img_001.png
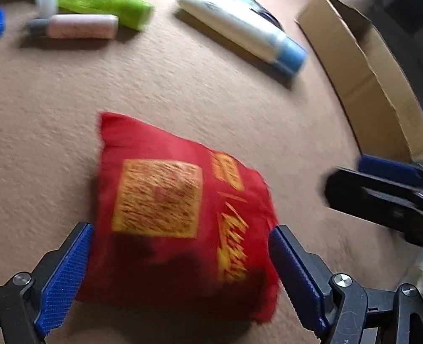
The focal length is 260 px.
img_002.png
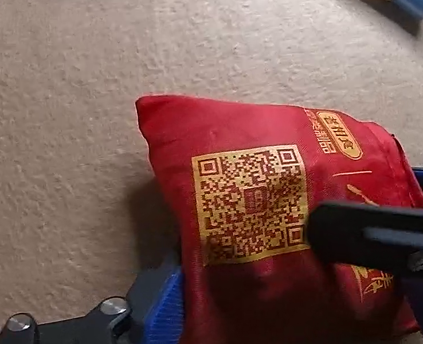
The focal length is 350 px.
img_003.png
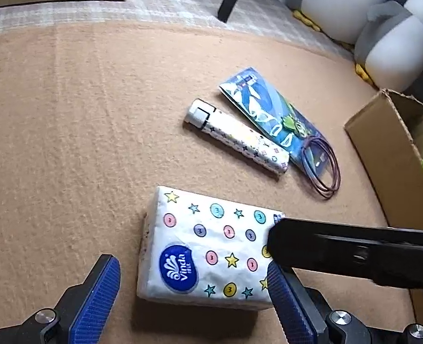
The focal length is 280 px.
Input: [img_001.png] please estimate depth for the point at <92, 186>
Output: 5.7 inches.
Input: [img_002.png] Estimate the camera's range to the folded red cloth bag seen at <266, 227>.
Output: 4.1 inches.
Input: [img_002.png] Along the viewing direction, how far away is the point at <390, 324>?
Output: 4.5 inches.
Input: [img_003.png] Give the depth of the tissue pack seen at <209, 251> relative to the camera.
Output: 5.0 inches.
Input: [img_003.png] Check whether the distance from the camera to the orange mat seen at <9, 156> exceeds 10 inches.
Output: No.
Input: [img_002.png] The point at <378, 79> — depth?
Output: 7.5 inches.
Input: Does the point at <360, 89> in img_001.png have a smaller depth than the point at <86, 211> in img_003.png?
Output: No.
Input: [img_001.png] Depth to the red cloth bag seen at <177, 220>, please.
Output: 4.4 inches.
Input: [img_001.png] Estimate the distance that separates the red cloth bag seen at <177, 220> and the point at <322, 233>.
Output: 6.1 inches.
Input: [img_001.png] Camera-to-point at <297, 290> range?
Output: 3.4 inches.
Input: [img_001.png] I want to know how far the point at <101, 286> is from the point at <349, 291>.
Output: 4.1 inches.
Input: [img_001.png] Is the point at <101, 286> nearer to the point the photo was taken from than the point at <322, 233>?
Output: Yes.
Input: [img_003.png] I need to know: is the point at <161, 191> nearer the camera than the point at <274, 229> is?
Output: No.
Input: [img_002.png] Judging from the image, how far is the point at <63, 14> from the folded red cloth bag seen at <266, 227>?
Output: 5.9 inches.
